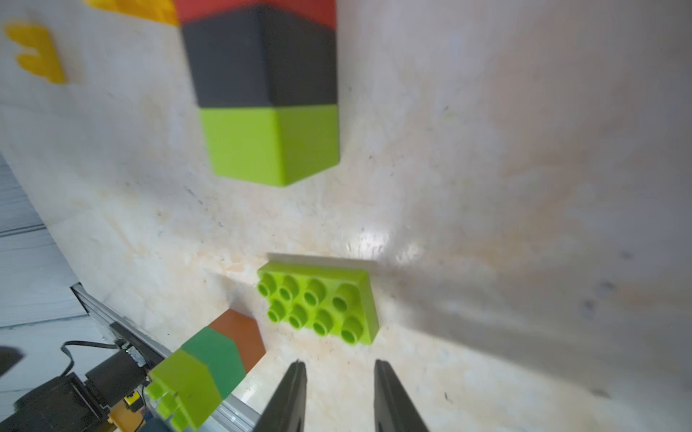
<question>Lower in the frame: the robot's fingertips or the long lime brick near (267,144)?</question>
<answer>the robot's fingertips</answer>
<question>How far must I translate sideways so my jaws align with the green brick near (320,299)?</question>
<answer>left: 10mm</answer>
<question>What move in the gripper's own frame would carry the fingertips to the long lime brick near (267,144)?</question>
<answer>left: 20mm, up: 78mm and forward: 5mm</answer>
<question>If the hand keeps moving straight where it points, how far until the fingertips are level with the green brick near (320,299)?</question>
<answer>around 22mm</answer>
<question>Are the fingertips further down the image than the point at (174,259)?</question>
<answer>yes</answer>
